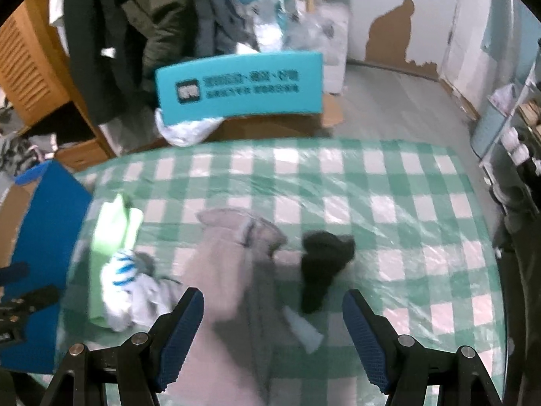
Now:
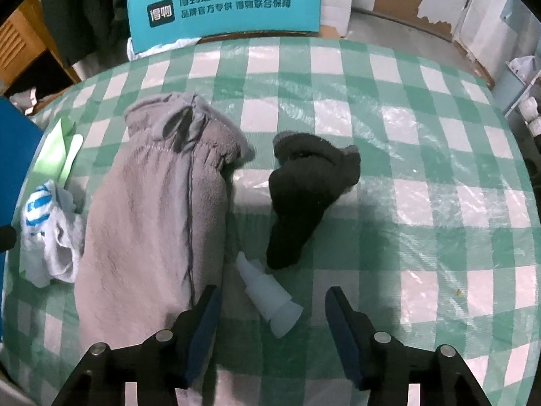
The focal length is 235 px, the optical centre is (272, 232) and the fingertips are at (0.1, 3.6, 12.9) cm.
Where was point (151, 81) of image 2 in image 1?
[198, 171]
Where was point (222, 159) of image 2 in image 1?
[271, 248]
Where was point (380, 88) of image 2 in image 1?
[370, 181]
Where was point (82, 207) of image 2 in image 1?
[152, 271]
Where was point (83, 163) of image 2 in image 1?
[147, 235]
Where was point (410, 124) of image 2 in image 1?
[390, 207]
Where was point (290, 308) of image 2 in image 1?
[316, 336]
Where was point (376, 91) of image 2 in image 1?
[367, 184]
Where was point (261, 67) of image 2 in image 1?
[285, 168]
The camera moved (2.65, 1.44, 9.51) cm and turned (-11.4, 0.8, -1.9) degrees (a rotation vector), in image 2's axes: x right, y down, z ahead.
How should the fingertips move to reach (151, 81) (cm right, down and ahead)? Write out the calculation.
In image 1: (198, 171)
Lens distortion: too large to triangulate
Depth ≈ 18.9 cm
Right of the camera ≈ -12.9 cm
Down from the camera ≈ -16.2 cm
Offset = (right, down, depth) - fingertips = (-12.9, -16.2, 18.9) - (0.1, 3.6, 12.9) = (-13.0, -19.8, 6.0) cm
Would the fingertips close on that exact spot? no
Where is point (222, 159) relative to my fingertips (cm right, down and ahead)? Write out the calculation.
In image 1: (271, 248)
Lens distortion: small
With the camera's turn undone = (271, 248) rotated by (11.4, -0.8, 1.9) degrees = (268, 201)
Shift in x = 268 - 222 = 46 px
Pixels from centre = 268 - 272 = -4 px
Depth = (focal length * move right - pixels from centre * move ahead) / shift = (235 * 2.65 - (-4) * 9.51) / 46 = (622.75 - (-38.04)) / 46 = 660.79 / 46 = 14.4 cm
Right of the camera ≈ -3.2 cm
Down from the camera ≈ -4.7 cm
Offset = (right, down, depth) - fingertips = (-3.2, -4.7, 14.4) - (0.1, 3.6, 12.9) = (-3.3, -8.3, 1.5) cm
Would the fingertips close on that exact spot? no
